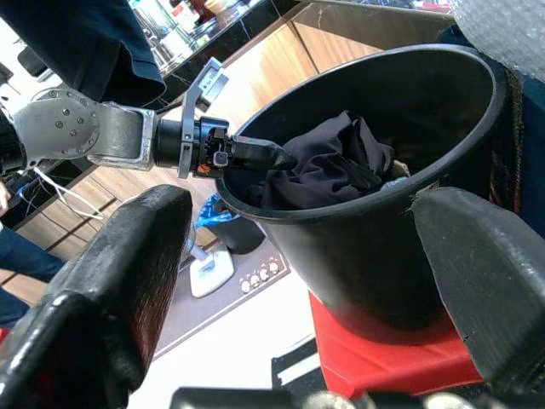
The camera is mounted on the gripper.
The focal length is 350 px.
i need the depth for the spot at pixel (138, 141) ~32.3 cm
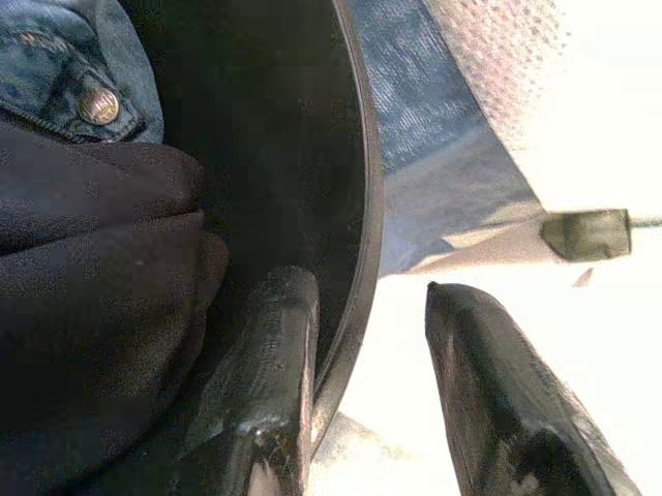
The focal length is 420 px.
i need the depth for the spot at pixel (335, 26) ~14.6 cm
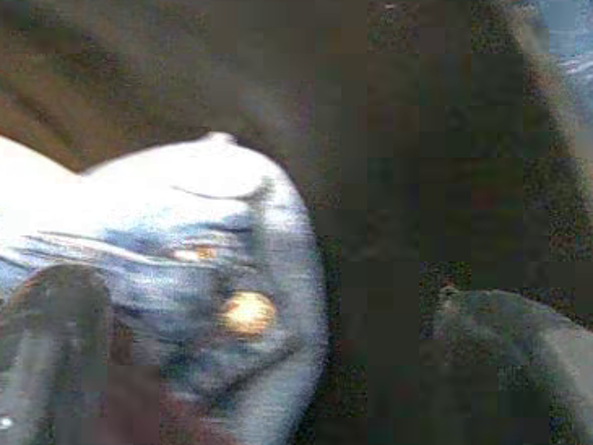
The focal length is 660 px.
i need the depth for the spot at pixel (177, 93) ~30.0 cm
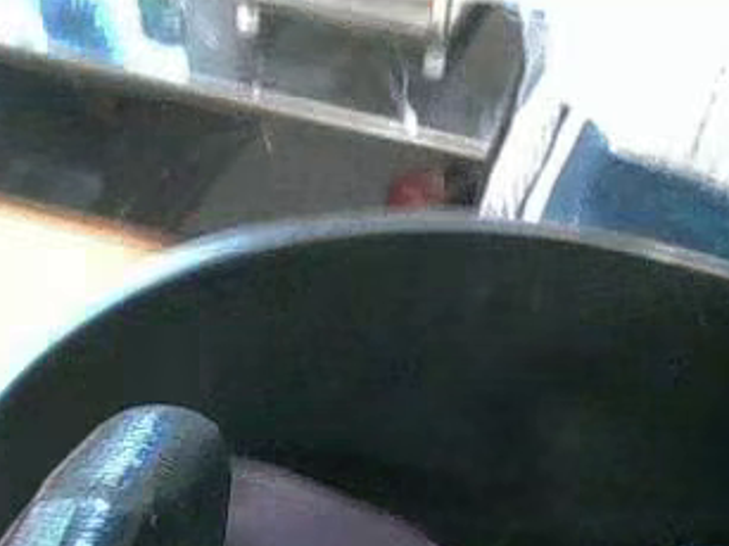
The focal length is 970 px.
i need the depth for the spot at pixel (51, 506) ~7.5 cm
